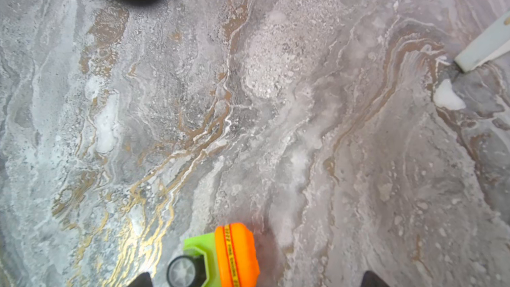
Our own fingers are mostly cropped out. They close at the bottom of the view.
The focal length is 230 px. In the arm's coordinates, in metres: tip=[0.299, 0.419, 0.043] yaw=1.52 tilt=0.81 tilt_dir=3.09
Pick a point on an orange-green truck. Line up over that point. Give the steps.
Orange-green truck: pixel (215, 286)
Spot straight below the gripper: (254, 282)
Offset right in the picture: about -0.018 m
Offset up in the picture: about -0.002 m
Picture right, in the arm's axes = (cos(yaw), sin(yaw)) = (cos(1.52), sin(1.52)) = (0.051, 0.999)
Picture up, in the arm's axes = (-sin(yaw), cos(yaw)) = (-0.999, 0.051)
Move = offset right * picture right + offset up * picture up = -0.018 * (0.051, 0.999) + (-0.002) * (-0.999, 0.051) = (0.001, -0.018) m
New position = tip + move = (0.299, 0.419) + (0.001, -0.018) = (0.300, 0.401) m
Length of the move = sqrt(0.001^2 + (-0.018)^2) = 0.018 m
Lined up before the move (within 0.02 m)? 0.018 < 0.02, so yes
